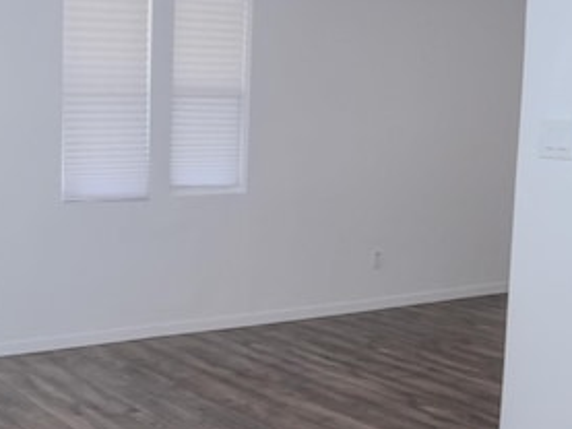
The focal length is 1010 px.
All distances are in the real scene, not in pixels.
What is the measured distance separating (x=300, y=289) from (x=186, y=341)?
3.43 ft

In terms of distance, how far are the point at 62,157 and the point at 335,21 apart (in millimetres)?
2160

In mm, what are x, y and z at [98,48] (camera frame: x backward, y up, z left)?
(-5935, 981, 1109)

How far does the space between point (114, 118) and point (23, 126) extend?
2.00 feet

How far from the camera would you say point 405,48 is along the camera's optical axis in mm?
7294

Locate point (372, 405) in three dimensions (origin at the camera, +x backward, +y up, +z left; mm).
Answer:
(-5074, -946, -423)

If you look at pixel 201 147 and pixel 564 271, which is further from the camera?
pixel 201 147

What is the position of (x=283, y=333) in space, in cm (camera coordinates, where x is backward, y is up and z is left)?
(-657, -77, 2)

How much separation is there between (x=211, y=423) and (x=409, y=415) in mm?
969

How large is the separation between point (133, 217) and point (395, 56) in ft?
7.55

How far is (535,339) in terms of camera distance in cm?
348

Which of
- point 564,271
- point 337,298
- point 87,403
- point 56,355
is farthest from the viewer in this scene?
point 337,298

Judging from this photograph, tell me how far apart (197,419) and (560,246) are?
203cm

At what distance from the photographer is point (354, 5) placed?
6.99 metres

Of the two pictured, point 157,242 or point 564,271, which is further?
point 157,242

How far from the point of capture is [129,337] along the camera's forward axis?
619cm

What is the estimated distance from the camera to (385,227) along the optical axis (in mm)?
7360

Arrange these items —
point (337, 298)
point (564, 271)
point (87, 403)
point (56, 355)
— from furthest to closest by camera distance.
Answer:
point (337, 298) → point (56, 355) → point (87, 403) → point (564, 271)

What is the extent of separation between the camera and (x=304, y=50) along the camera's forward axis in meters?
6.79

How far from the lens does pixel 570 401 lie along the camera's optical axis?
3381 millimetres

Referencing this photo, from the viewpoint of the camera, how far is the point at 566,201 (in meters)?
3.37

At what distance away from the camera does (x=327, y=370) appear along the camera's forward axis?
5706 millimetres

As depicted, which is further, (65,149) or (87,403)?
(65,149)
